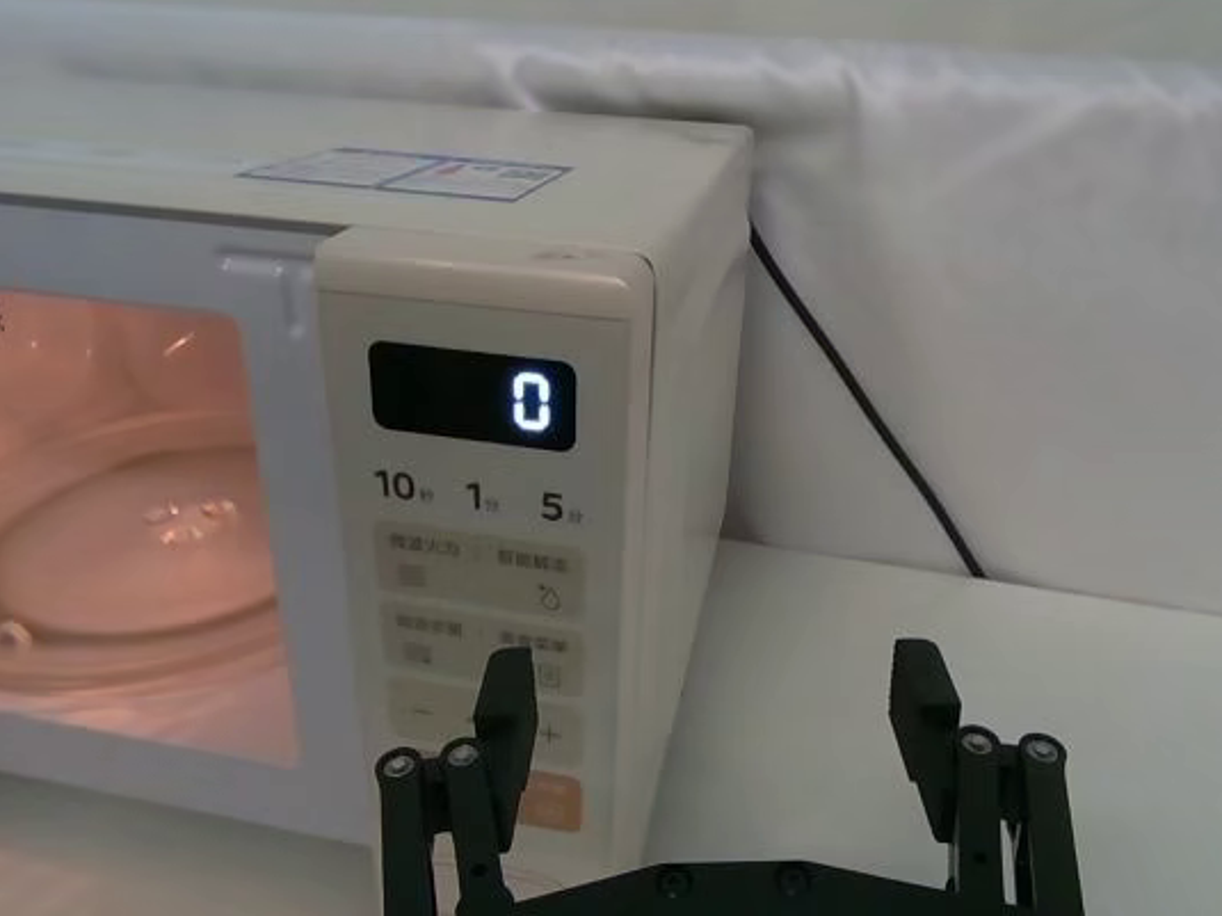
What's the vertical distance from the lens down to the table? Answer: It's 31.3 cm up.
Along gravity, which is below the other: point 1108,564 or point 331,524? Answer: It's point 1108,564.
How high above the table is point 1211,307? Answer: Its height is 18.5 cm.
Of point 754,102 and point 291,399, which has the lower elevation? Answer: It's point 291,399.
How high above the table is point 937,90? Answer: Its height is 27.8 cm.
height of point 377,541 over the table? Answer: It's 17.3 cm up.
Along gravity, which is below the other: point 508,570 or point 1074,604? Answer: It's point 1074,604.
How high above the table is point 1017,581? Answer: It's 0.0 cm up.
